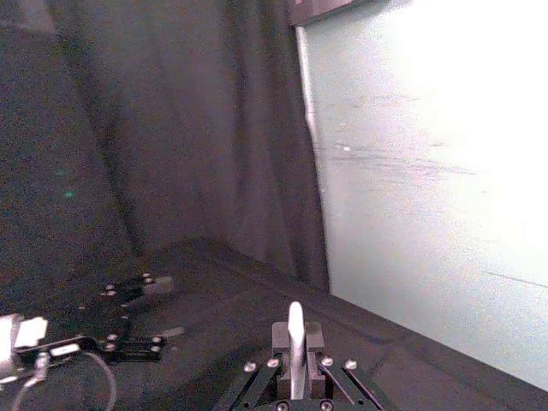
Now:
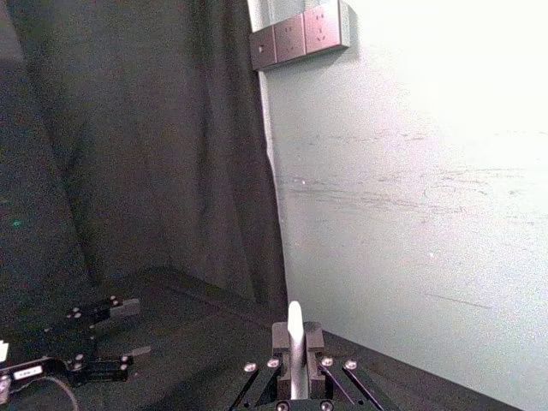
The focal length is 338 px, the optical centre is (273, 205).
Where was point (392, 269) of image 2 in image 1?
[445, 243]
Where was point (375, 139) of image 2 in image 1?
[429, 97]
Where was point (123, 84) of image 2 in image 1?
[155, 49]
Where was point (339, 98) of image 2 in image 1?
[388, 52]
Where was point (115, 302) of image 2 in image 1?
[148, 280]
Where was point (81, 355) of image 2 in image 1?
[114, 335]
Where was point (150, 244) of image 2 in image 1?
[189, 215]
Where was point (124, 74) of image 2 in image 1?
[155, 39]
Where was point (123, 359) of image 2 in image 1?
[155, 340]
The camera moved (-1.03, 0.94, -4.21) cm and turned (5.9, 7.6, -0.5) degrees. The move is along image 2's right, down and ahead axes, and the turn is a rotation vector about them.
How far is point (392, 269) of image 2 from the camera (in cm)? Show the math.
Match in image 1: (445, 243)
Lens distortion: small
With the camera's turn undone = (445, 243) rotated by (-5.9, -7.6, 0.5) degrees = (394, 277)
Parallax in y = 277 − 269 = 8 px, too small to triangulate
Depth by eye ≈ 76.2 cm
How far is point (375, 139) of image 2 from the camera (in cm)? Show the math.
Match in image 1: (429, 97)
Lens distortion: small
With the camera's turn undone = (429, 97) rotated by (-5.9, -7.6, 0.5) degrees = (375, 140)
Parallax in y = 140 − 139 = 1 px, too small to triangulate
Depth by eye ≈ 72.4 cm
